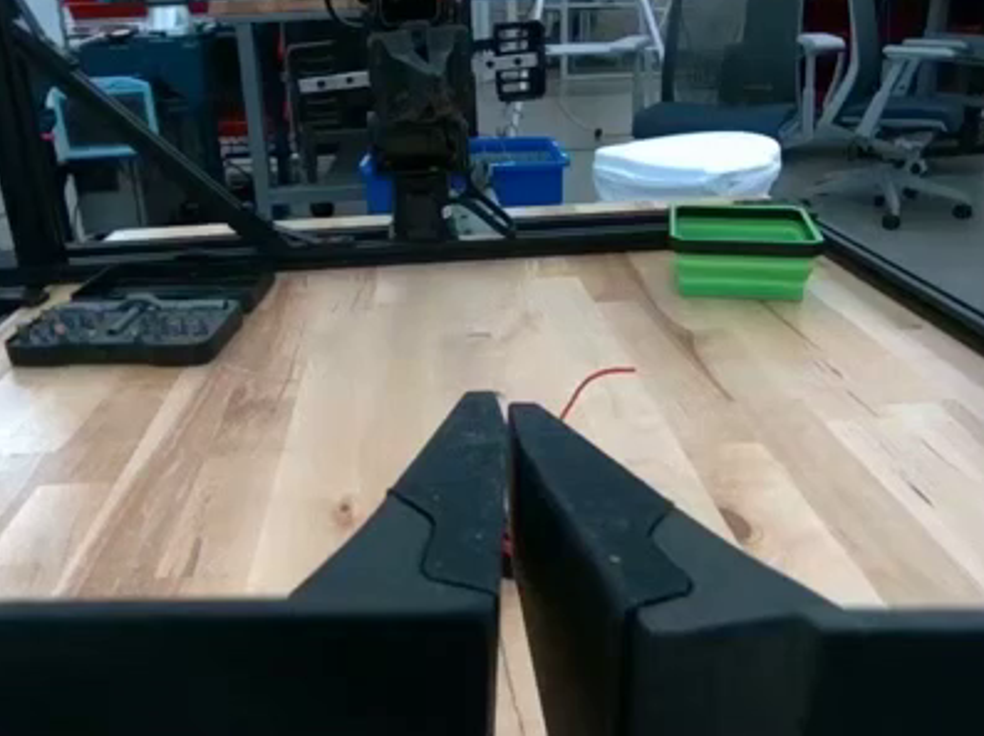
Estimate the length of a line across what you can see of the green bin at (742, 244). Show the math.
Real size: about 10.6 cm
Opposite edges: (675, 251), (821, 251)
Size in pixels = 821 - 675 = 146 px
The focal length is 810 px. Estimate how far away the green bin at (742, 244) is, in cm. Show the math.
Distance = focal length * real size / size in pixels = 810 * 10.6 / 146 = 58.8 cm
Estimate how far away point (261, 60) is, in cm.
253.2
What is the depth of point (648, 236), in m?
0.760
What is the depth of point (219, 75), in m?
2.640
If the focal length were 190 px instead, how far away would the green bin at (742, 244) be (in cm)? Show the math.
Distance = focal length * real size / size in pixels = 190 * 10.6 / 146 = 13.8 cm
